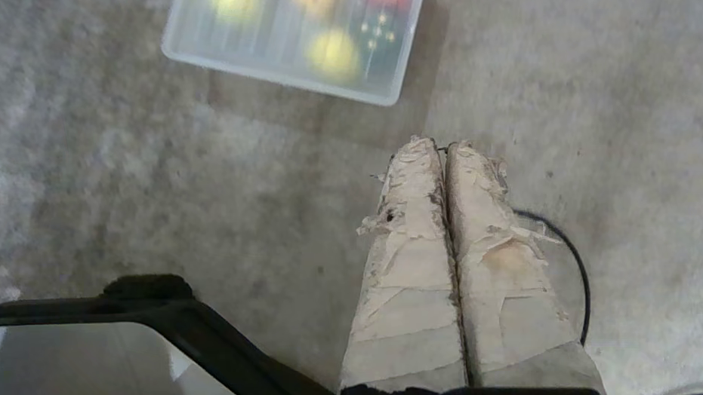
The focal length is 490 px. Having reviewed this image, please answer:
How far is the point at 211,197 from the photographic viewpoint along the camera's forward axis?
0.62 metres

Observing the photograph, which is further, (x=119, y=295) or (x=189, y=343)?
(x=119, y=295)

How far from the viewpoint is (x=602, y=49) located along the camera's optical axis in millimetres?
534

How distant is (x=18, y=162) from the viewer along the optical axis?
2.178 ft

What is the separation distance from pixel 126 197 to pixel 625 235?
1.986ft

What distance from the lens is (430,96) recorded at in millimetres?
571

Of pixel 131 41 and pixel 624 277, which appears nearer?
pixel 624 277

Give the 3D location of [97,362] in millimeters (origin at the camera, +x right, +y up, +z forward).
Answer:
(-182, -119, 371)

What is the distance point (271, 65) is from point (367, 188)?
177 millimetres

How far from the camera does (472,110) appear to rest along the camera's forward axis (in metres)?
0.56

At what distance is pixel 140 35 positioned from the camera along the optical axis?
0.64 m

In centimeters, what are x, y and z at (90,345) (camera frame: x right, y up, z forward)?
(-18.7, -10.7, 37.1)

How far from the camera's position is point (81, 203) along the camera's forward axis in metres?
0.65

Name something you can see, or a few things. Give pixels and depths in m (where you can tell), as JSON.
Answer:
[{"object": "dark green die", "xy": [379, 37], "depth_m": 0.522}, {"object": "ribbed clear lid", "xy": [292, 11]}]

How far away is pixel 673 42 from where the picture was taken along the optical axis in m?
0.52

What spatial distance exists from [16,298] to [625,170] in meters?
0.77

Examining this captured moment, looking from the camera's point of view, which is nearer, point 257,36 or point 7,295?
point 257,36

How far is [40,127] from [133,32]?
17.1 cm
